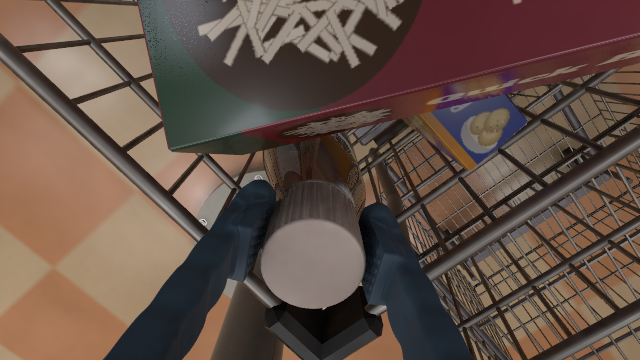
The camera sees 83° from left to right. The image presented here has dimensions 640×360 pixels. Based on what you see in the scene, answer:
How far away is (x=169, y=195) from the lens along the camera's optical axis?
17.7 centimetres

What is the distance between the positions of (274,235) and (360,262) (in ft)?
0.12

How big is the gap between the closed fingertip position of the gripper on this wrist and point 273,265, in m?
0.04

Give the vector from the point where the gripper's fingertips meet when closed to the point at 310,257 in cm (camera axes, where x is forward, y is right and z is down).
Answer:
(-3.5, -0.1, 0.9)

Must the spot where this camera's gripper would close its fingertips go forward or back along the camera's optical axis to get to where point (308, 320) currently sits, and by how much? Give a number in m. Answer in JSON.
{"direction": "forward", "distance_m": 0.030}

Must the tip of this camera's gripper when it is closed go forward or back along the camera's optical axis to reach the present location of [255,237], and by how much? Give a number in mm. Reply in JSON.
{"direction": "back", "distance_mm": 32}

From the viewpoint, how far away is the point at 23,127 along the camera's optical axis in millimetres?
1126

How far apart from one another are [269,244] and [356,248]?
3.4 centimetres

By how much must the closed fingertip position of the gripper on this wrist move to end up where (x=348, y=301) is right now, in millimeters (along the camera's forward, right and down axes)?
(39, 20, 52)

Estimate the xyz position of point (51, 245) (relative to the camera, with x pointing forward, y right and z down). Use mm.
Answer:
(1271, -947, 231)

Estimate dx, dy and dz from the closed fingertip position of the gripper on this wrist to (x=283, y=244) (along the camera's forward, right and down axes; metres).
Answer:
(-0.037, -0.011, 0.004)

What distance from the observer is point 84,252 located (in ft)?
4.20

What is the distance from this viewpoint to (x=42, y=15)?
3.332 feet

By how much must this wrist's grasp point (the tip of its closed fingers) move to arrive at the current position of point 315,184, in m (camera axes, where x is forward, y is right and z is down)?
(-0.007, 0.001, -0.019)

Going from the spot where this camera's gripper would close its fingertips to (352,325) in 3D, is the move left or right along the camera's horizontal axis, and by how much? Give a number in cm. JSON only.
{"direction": "right", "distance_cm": 2.0}

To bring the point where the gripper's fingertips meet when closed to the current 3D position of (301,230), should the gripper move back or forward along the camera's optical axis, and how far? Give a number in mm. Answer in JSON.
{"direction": "back", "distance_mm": 39}

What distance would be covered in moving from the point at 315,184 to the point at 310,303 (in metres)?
0.05

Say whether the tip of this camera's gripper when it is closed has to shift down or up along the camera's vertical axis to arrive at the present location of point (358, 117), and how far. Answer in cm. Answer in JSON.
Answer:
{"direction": "up", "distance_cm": 4.5}

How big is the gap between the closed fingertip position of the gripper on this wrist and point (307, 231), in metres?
0.04

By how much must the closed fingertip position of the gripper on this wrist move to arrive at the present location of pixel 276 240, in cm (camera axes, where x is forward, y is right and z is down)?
(-3.8, -1.4, 0.2)
